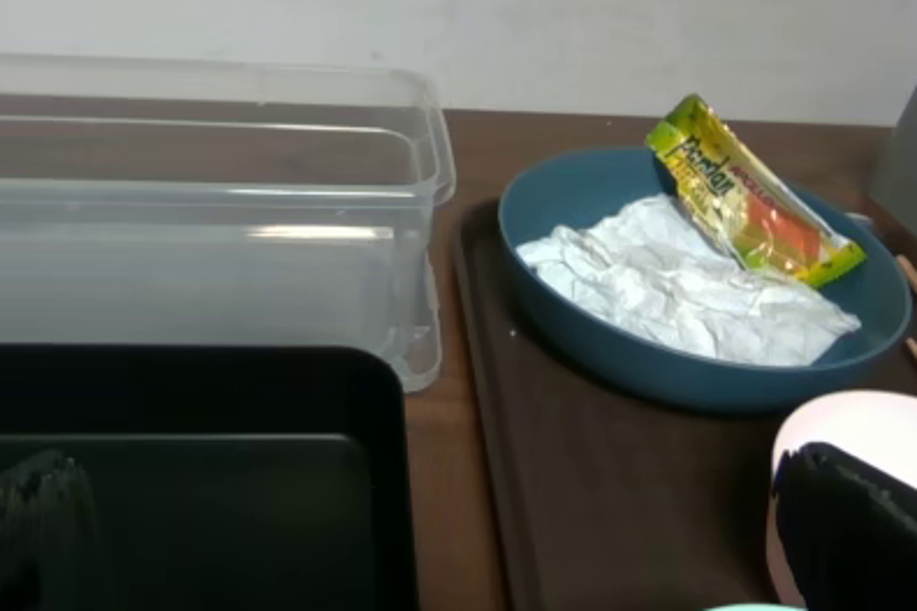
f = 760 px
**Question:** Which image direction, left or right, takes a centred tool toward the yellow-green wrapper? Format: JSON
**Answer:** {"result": "right"}

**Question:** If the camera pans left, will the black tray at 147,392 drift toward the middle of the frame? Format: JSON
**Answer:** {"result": "yes"}

